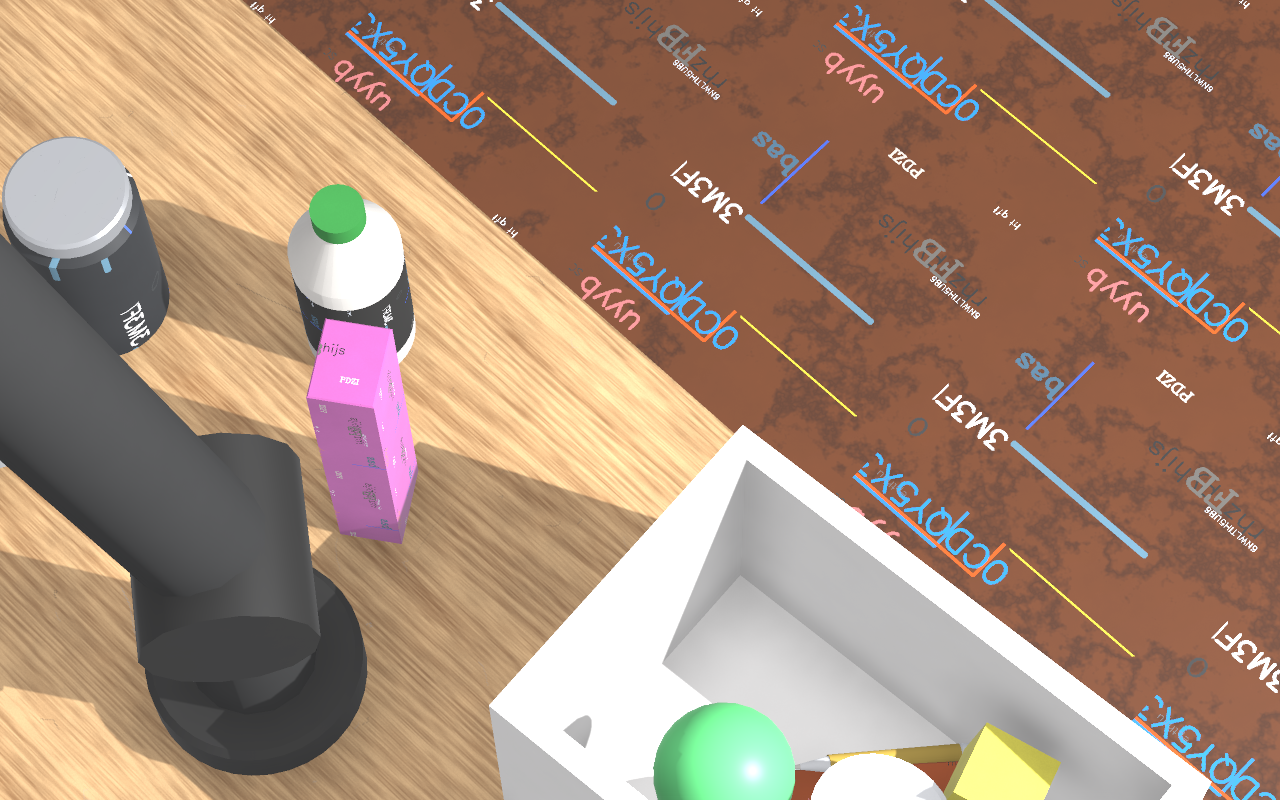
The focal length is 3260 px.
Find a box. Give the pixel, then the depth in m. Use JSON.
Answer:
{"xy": [363, 430], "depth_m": 1.704}

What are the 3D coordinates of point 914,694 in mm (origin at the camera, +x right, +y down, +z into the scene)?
(150, 161, 1782)

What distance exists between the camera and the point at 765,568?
1796 millimetres

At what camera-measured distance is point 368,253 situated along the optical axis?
178.5cm

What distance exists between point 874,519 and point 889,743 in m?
0.864

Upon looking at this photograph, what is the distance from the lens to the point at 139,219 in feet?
5.913

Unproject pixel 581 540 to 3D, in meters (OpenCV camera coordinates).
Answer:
(-0.033, 0.080, 1.849)

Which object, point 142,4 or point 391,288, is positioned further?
point 142,4

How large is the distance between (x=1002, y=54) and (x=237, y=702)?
128.4 cm

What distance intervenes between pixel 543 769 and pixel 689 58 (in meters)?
1.275

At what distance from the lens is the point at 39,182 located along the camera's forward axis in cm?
178.5

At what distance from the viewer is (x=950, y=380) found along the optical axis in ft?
8.868

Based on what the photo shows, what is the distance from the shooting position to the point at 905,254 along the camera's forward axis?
9.025ft

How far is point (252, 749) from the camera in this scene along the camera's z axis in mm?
1764

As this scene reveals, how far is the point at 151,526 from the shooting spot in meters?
1.520

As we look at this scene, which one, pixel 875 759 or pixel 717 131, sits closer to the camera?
pixel 875 759

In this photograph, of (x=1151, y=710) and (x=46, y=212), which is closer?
(x=46, y=212)

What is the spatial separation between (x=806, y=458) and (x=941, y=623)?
1012mm
